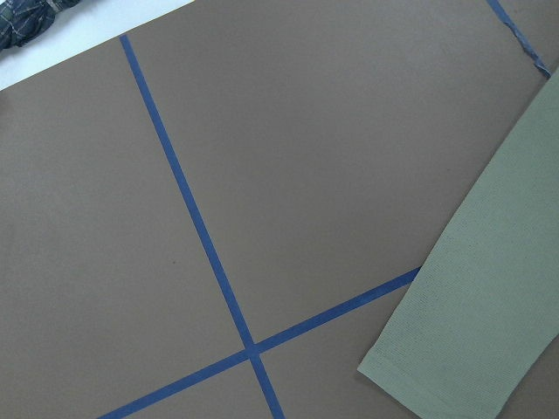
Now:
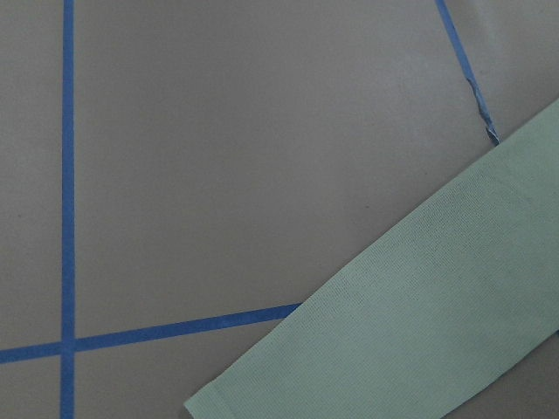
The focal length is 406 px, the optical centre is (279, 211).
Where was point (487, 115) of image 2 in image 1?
[532, 51]
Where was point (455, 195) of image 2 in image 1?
[524, 135]
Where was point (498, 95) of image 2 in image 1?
[536, 29]
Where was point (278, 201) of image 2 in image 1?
[372, 187]
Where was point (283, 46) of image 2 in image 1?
[329, 48]
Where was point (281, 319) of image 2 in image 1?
[409, 283]
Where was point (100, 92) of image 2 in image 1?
[194, 140]
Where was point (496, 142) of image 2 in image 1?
[547, 75]
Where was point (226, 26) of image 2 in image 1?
[274, 46]
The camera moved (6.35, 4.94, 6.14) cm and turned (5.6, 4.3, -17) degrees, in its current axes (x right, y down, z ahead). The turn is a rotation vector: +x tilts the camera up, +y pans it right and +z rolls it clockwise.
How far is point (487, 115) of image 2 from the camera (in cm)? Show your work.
Match in image 1: (532, 51)
Lens distortion: small
With the camera's turn undone = (532, 51) rotated by (-5.6, -4.3, 17) degrees = (514, 171)
Disparity in y = 171 − 115 = 56 px
Pixels from centre = 171 − 211 = -40 px
Depth = (focal length × move down − pixels from centre × move ahead) ÷ disparity = (406 × 4.94 − (-40) × 6.14) ÷ 56 = (2005.64 − (-245.6)) ÷ 56 = 2251.24 ÷ 56 = 40.2 cm
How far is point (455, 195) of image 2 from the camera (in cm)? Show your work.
Match in image 1: (524, 135)
Lens distortion: small
With the camera's turn undone = (524, 135) rotated by (-5.6, -4.3, 17) degrees = (489, 244)
Disparity in y = 244 − 195 = 49 px
Pixels from centre = 244 − 211 = 33 px
Depth = (focal length × move down − pixels from centre × move ahead) ÷ disparity = (406 × 4.94 − 33 × 6.14) ÷ 49 = (2005.64 − 202.62) ÷ 49 = 1803.02 ÷ 49 = 36.8 cm
